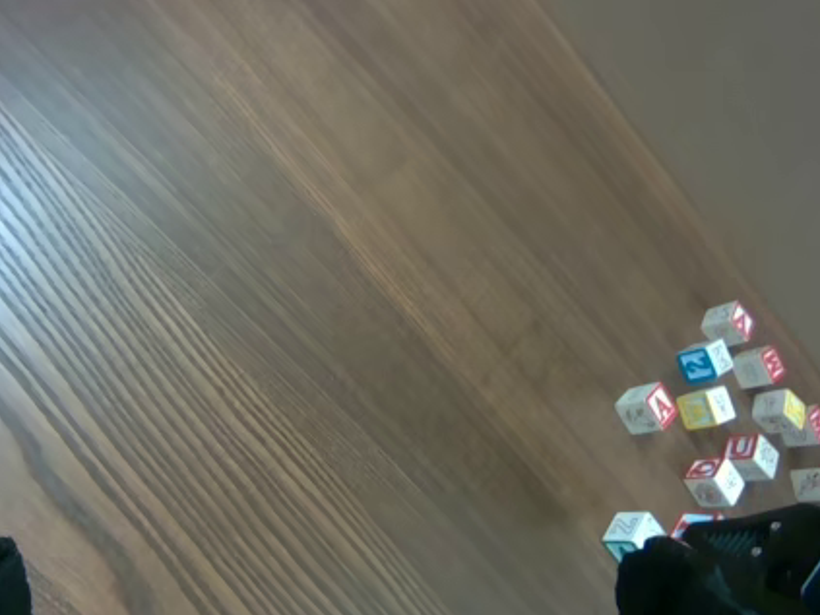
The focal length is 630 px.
The Z-marked cube at (x=646, y=406) is approximately 4.0 cm in width.
The range from the camera to the Z-marked cube at (x=646, y=406) is 50.0 cm.
